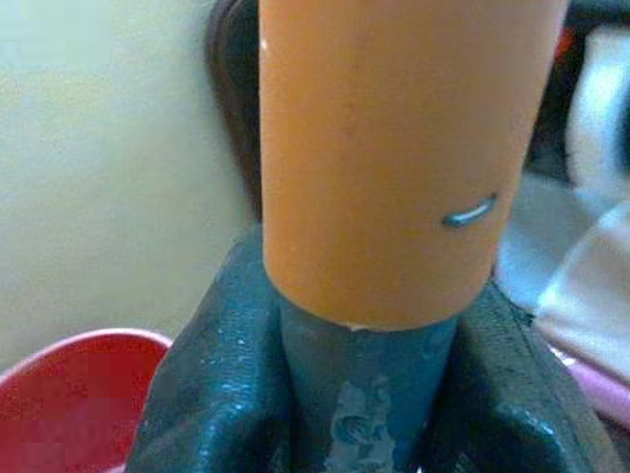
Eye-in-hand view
pixel 484,54 z distance from camera (inches) = 2
pixel 18,21 camera depth (inches) = 21
true distance pixel 18,21 to pixel 370,393 (inches) = 24
depth of pixel 412,468 (inches) = 3
